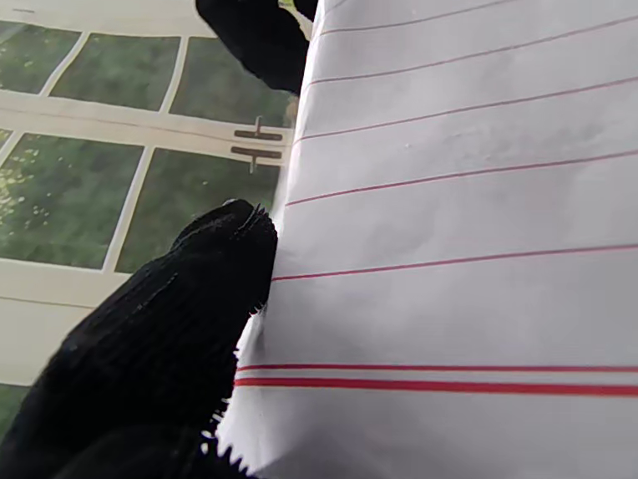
The front-to-back separation from pixel (276, 35) back to pixel (53, 251) is 278 millimeters.
As the crow flies, pixel (221, 197) to pixel (150, 231) is 96 millimeters.
Pixel (53, 251) and pixel (115, 149) are 168 millimeters apart.
Along the camera's viewing axis, pixel (129, 232) is 527 millimeters out.
A straight line from pixel (129, 232) to pixel (276, 35) would be 380 millimeters long.
Pixel (150, 231) has a depth from the camera of 533 millimeters.
The distance from the camera to pixel (8, 173) is 546 millimeters.
Pixel (115, 149) sits 596 millimeters from the camera.
